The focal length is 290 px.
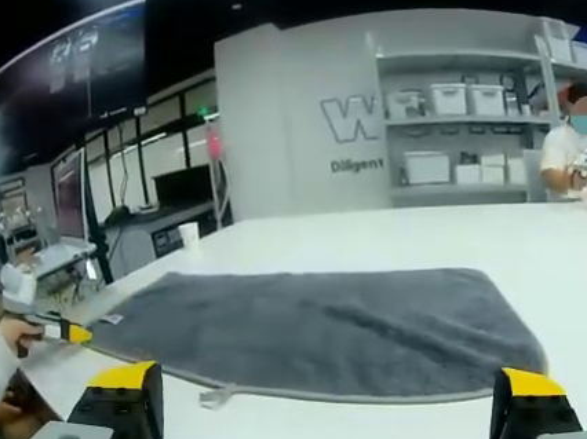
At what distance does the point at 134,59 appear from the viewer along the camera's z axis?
0.58m

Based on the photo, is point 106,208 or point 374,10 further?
point 106,208

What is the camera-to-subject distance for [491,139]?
7.639ft

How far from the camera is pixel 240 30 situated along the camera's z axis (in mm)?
2755

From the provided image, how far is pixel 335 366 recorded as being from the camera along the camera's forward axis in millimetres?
298

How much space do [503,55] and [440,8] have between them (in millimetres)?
1056

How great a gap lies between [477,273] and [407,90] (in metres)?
2.56

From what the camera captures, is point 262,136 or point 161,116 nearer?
point 262,136

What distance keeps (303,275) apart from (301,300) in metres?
0.11

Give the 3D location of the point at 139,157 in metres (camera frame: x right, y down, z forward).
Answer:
(-2.490, -1.026, 4.185)

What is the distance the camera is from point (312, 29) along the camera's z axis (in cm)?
265.9

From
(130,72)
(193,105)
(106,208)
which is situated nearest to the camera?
(130,72)

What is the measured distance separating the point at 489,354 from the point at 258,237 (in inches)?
33.94

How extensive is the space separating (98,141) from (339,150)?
443.4cm

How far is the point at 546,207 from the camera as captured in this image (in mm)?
881

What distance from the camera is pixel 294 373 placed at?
0.30 metres

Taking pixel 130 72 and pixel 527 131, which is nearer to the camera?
pixel 130 72

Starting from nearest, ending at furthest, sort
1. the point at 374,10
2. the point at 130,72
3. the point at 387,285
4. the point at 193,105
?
the point at 387,285
the point at 130,72
the point at 374,10
the point at 193,105

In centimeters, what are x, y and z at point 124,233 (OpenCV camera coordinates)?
(-148.4, 9.6, 225.3)

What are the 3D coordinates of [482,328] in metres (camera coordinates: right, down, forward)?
(0.242, 0.138, 0.298)

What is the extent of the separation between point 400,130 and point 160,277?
2555mm

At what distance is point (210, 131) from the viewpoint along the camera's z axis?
2939mm

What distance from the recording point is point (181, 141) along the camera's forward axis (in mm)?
3873
